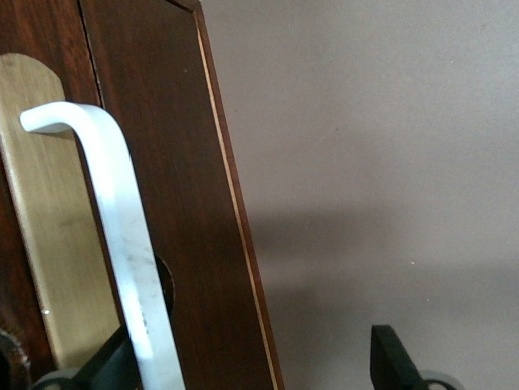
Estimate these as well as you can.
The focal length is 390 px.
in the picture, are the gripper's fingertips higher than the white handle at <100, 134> no
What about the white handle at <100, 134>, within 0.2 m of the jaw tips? yes
